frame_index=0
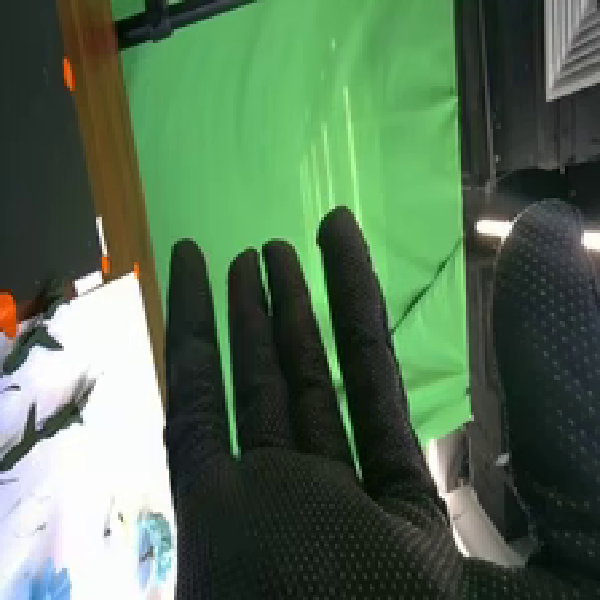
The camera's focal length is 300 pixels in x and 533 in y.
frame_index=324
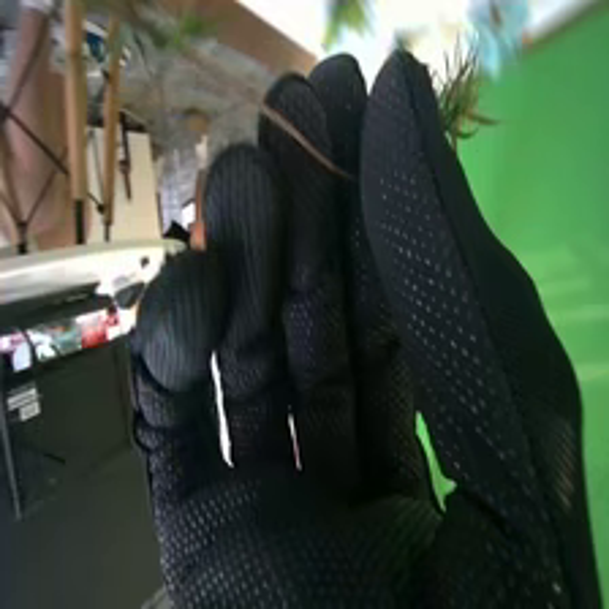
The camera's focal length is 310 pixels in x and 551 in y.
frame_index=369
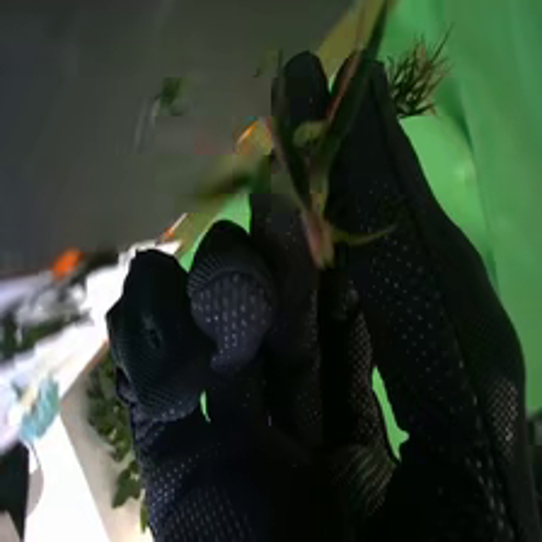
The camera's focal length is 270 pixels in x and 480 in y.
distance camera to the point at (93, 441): 104.9 inches.
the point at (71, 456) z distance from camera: 98.0 inches.
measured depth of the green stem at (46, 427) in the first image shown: 9.1 inches.
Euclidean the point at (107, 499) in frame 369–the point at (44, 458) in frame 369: 22.9 inches.
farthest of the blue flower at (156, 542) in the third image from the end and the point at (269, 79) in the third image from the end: The point at (269, 79) in the third image from the end.
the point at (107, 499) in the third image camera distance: 104.1 inches.
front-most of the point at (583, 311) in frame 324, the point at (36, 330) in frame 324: The point at (36, 330) in frame 324.
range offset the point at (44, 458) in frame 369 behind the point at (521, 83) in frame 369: 55.8 inches.
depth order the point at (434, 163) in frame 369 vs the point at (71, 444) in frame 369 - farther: The point at (71, 444) in frame 369.
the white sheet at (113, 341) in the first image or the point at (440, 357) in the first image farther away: The point at (440, 357) in the first image.
